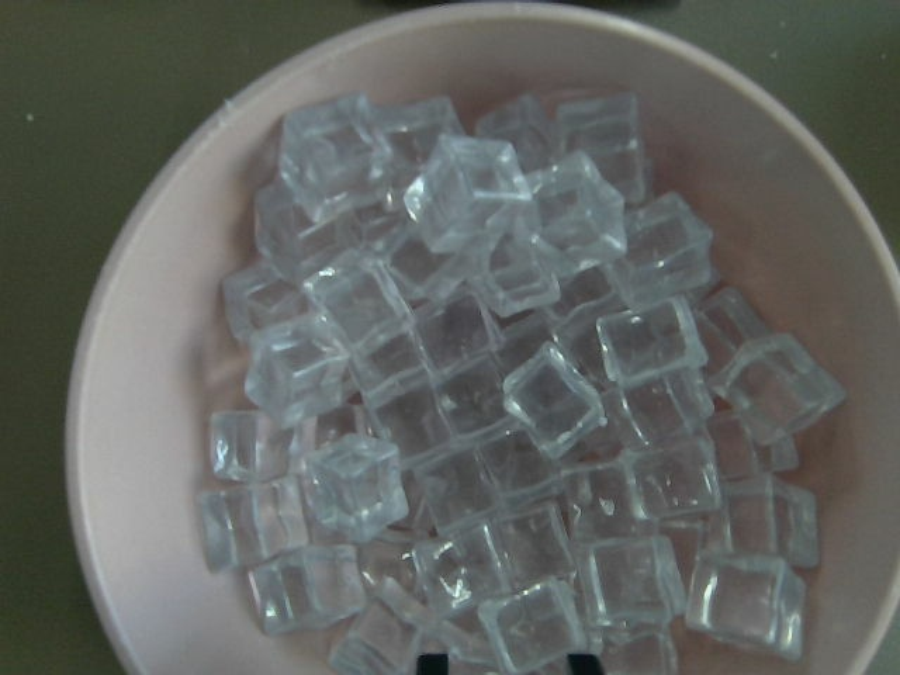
Can I get the width of the ice at (357,498)? A rough figure will do.

3 centimeters.

How far off is the ice at (357,498) from whoever took this picture? A rough figure will do.

19 centimeters.

